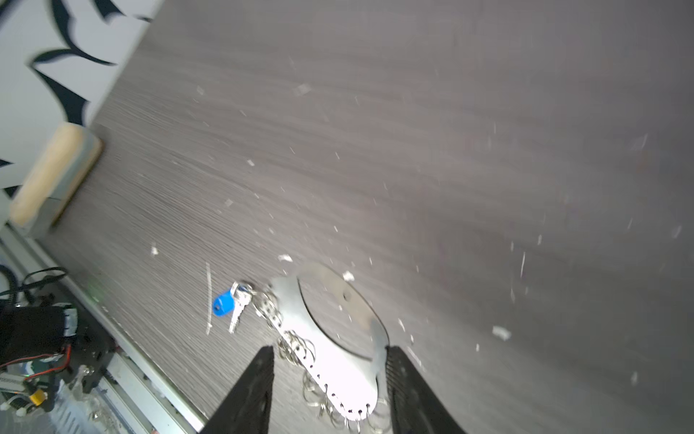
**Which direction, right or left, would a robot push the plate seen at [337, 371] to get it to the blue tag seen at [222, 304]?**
left

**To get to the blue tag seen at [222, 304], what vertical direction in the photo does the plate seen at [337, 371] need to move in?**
up

